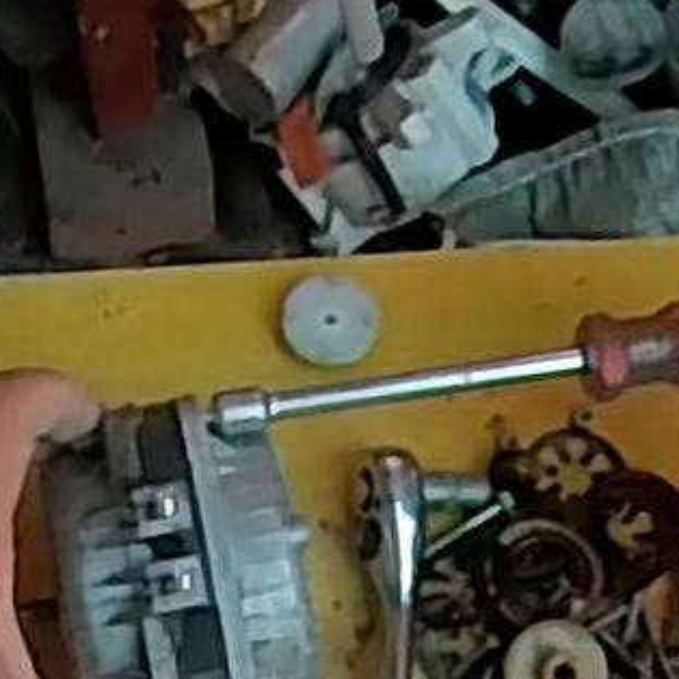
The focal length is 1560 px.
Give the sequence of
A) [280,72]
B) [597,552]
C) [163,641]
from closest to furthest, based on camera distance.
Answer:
[163,641] < [597,552] < [280,72]

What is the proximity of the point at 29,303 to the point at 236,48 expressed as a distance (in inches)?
18.30

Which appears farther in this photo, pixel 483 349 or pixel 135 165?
pixel 135 165

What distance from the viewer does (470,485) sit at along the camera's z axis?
18.10 inches

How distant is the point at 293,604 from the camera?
0.37m

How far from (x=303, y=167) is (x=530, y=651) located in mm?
532

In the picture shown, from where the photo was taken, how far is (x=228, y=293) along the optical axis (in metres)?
0.49

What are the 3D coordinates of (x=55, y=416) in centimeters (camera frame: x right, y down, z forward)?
(-6.8, 1.8, 36.9)

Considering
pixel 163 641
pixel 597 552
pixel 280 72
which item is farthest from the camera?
pixel 280 72

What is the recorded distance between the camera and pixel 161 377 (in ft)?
1.57

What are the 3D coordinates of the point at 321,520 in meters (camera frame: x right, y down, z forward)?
(-0.006, 0.054, 0.461)

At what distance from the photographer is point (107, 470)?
1.225 feet

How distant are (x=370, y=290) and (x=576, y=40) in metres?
0.54

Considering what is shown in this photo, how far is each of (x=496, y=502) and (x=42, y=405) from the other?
157 mm

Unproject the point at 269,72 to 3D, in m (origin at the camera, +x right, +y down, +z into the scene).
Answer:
(-0.041, -0.154, 0.906)

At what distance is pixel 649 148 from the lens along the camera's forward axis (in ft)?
3.09

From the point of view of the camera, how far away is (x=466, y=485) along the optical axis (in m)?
0.46

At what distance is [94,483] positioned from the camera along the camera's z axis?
0.37 metres

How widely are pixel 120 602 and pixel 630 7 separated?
2.332 feet

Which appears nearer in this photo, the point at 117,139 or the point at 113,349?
the point at 113,349

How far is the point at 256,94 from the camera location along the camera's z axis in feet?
3.01

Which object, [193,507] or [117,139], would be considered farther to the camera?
[117,139]

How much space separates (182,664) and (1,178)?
2.265 ft
